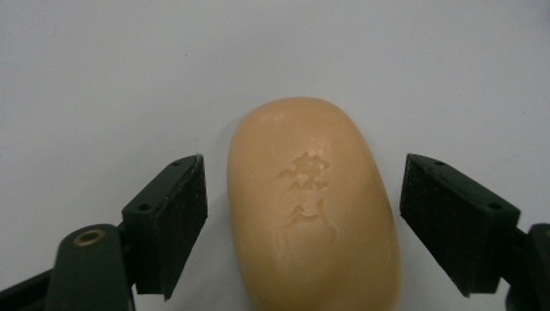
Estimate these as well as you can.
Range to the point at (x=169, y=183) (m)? 0.076 m
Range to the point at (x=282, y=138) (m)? 0.107 m
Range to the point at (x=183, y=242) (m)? 0.077 m
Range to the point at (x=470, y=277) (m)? 0.068 m
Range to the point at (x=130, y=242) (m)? 0.065 m
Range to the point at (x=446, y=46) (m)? 0.152 m
